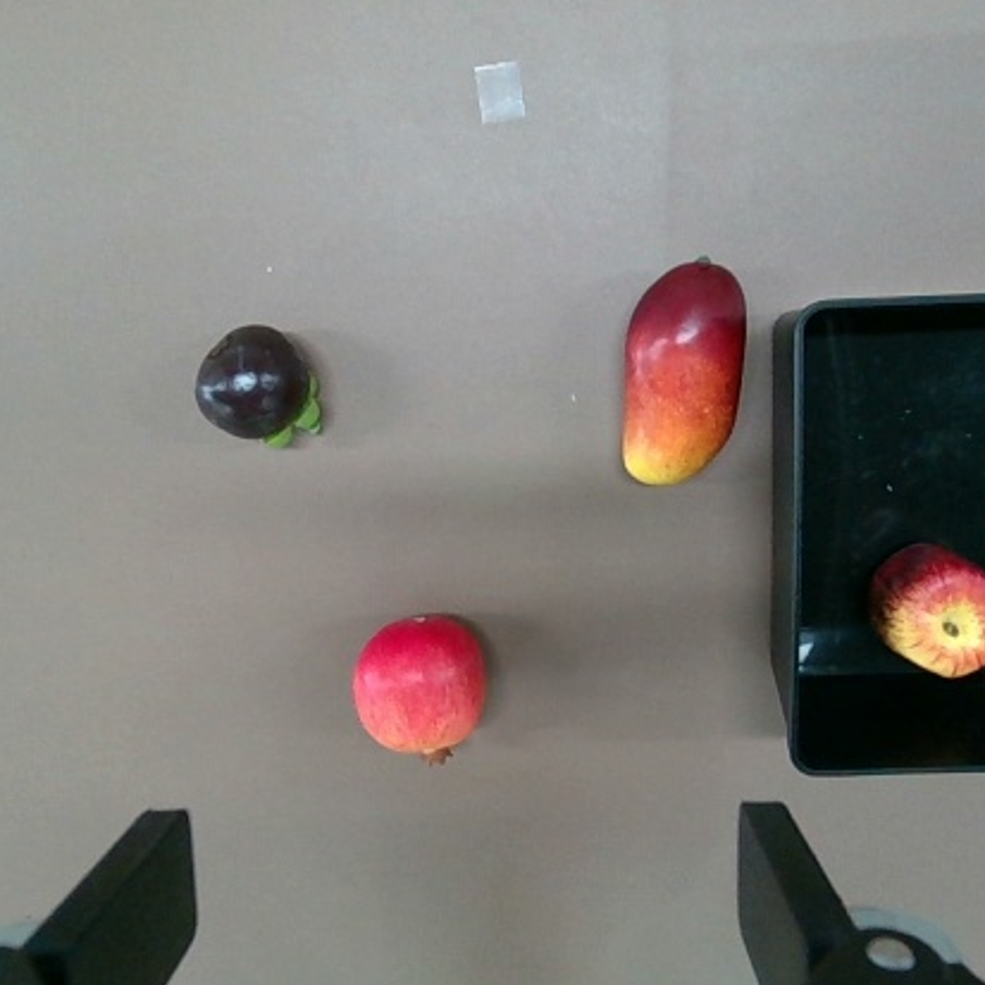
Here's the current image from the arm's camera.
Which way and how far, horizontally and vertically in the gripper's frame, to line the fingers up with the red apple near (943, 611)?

9.1 inches right and 1.5 inches down

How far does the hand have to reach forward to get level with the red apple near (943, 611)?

12.9 inches

